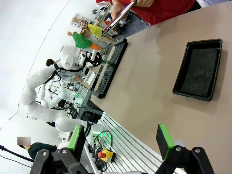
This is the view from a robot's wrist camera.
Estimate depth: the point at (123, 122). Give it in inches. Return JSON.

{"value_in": 23.6}

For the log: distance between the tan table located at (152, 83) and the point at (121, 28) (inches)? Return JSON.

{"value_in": 165.5}

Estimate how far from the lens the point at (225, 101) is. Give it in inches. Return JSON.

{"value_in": 9.4}

